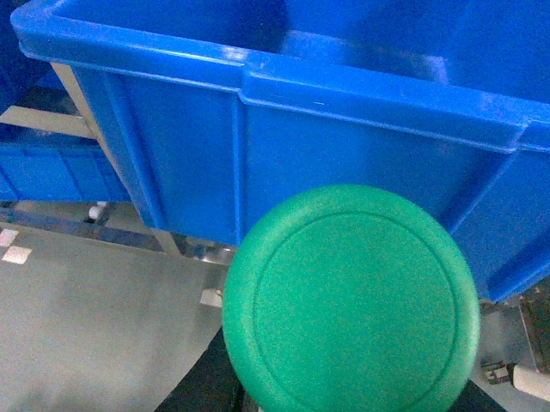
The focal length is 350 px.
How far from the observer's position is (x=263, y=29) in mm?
571

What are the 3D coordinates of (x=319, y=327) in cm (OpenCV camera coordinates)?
(0.7, 2.1, 6.4)

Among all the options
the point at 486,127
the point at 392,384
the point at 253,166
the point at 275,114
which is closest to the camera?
the point at 392,384

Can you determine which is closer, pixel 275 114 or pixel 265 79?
pixel 265 79

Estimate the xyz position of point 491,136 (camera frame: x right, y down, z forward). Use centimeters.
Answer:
(9.0, -3.3, 14.5)

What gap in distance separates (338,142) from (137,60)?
0.102m

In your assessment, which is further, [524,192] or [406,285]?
[524,192]

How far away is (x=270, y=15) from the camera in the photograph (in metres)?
0.570

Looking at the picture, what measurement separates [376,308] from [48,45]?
0.185 m

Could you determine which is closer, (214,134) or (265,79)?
(265,79)

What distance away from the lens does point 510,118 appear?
0.466 ft

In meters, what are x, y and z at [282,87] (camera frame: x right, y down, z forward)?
(0.001, -0.054, 0.147)

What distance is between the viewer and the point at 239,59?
0.497ft

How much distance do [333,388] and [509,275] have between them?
0.234m

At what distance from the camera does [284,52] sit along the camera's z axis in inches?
21.32

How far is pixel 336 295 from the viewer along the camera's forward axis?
0.064 metres

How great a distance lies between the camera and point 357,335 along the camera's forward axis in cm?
6.4

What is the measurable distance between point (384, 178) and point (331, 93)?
2.50 inches

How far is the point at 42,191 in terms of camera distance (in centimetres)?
78.5

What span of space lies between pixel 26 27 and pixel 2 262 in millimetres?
1111

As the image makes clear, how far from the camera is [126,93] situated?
18.0cm

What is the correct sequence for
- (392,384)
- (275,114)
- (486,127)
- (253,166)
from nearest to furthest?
(392,384) → (486,127) → (275,114) → (253,166)
